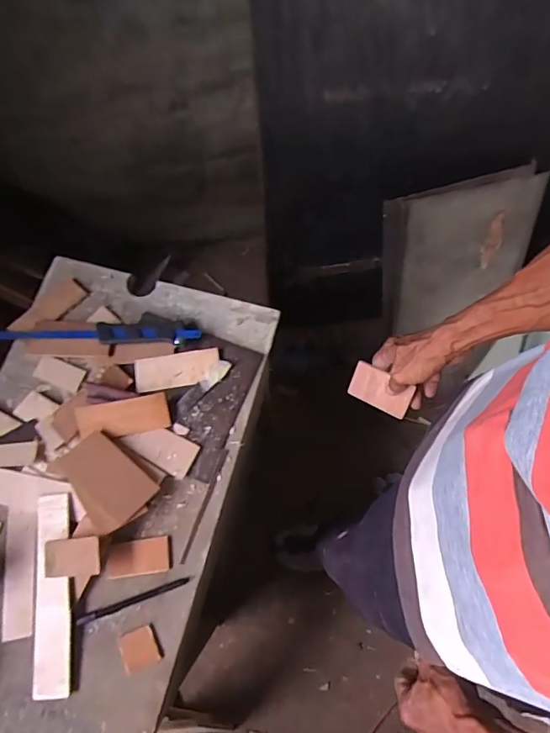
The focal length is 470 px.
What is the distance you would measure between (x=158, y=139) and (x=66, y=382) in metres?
0.578

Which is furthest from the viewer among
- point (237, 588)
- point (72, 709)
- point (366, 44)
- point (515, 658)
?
point (237, 588)

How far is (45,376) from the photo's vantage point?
0.631m

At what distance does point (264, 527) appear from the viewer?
108.0 centimetres

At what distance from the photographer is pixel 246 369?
0.637m

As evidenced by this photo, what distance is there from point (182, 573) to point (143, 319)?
0.330 m

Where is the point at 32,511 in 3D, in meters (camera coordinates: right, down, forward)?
(-0.292, 0.174, 0.567)

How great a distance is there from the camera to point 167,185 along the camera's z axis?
1.078 metres

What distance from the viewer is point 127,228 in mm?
1186

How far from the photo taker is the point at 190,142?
96.4 centimetres

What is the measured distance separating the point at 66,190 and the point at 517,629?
113.1 cm

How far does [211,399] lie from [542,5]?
64.2 cm

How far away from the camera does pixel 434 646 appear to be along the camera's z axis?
388 millimetres

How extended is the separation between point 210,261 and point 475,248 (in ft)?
2.342

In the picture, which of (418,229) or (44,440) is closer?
(44,440)

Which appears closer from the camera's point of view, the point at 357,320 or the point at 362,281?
the point at 362,281

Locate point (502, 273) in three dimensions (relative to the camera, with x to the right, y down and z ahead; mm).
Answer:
(444, -181, 920)

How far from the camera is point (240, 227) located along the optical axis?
124.5cm

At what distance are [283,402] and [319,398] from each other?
0.088 metres

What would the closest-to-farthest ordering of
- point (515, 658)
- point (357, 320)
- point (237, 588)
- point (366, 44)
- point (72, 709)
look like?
point (515, 658) → point (72, 709) → point (366, 44) → point (237, 588) → point (357, 320)

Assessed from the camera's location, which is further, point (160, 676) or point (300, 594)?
point (300, 594)

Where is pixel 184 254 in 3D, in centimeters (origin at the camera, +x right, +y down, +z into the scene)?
(-24.8, -30.8, 129.4)

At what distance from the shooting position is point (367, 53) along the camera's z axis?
586 mm
